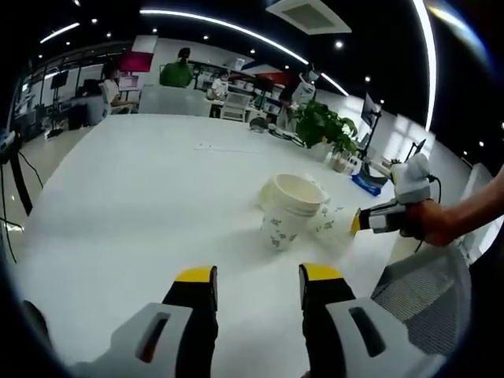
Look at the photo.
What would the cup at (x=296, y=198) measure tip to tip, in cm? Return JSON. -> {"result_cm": 11.3}
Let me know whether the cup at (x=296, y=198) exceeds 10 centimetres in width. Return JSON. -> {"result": false}
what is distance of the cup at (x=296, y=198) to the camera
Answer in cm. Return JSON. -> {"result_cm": 19.5}
